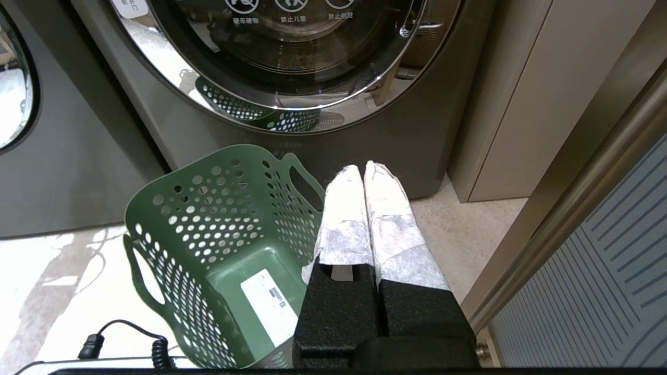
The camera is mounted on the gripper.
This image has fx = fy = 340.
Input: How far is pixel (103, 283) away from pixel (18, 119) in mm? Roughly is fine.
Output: ~392mm
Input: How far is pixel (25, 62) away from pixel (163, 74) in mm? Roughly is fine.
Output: ~222mm
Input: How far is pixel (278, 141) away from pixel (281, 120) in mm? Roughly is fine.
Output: ~67mm
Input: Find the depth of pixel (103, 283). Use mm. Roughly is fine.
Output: ~791mm
